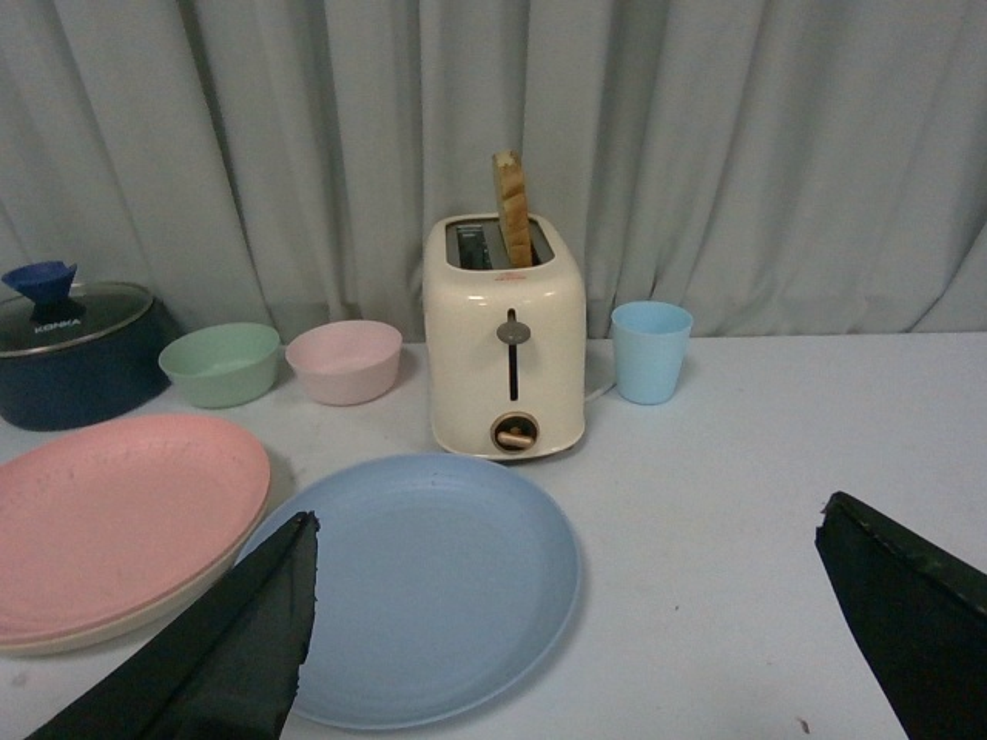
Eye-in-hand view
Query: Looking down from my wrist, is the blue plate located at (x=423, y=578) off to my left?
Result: Yes
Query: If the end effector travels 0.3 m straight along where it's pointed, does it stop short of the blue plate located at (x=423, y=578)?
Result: No
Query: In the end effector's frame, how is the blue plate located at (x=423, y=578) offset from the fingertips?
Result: 0.058 m to the left, 0.259 m down and 0.218 m forward
